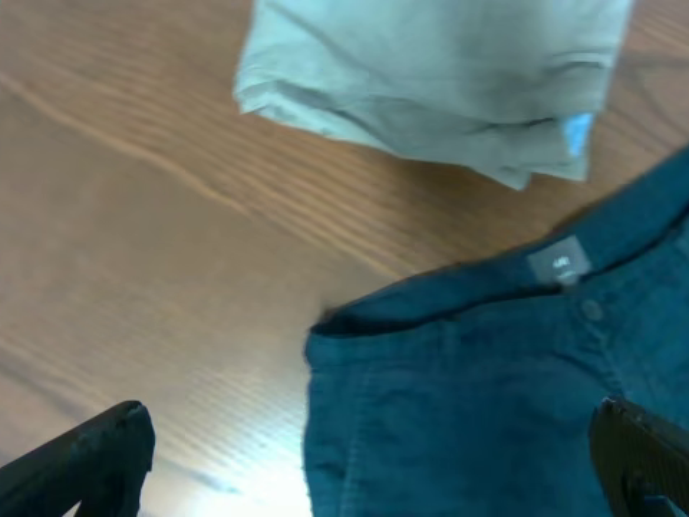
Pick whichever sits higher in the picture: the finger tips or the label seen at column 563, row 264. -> The label seen at column 563, row 264
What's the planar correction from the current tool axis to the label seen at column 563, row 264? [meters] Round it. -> 0.15 m right; 0.09 m down
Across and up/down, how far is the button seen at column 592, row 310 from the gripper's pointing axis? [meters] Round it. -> 0.17 m right; 0.12 m down
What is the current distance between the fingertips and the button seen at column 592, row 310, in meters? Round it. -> Around 0.31 m
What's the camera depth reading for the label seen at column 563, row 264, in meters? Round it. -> Around 0.36 m
